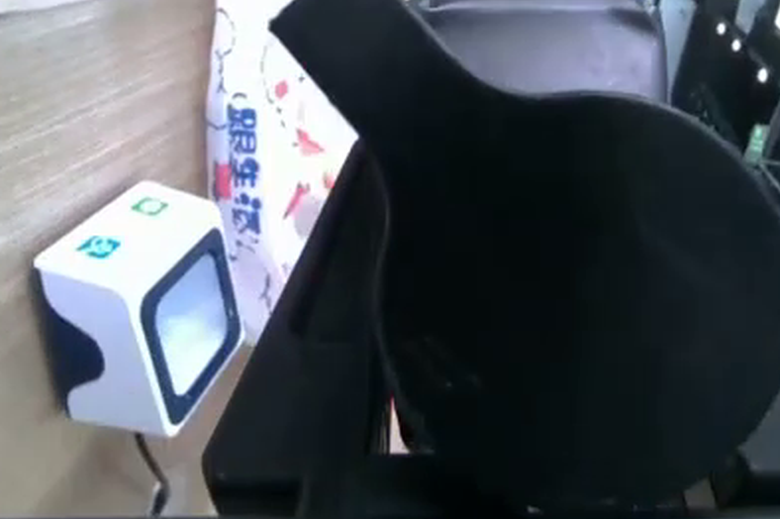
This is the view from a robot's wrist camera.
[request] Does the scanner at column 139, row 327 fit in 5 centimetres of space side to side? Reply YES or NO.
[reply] NO
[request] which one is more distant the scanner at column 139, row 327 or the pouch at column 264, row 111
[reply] The pouch is deeper.
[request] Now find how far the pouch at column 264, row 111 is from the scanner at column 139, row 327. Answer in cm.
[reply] About 16.8 centimetres.
